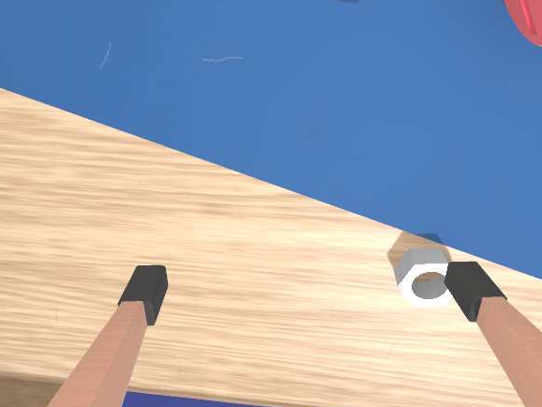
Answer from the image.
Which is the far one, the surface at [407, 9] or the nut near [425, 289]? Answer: The nut near [425, 289]
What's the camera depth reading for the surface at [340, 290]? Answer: 22.2 centimeters
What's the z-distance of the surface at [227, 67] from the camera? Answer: 17.2 centimeters
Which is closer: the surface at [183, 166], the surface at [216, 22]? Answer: The surface at [216, 22]
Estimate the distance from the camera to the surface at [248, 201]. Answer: 20.2 centimeters
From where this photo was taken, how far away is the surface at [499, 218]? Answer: 19.1 centimeters
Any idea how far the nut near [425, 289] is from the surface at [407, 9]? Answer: 13.0 centimeters
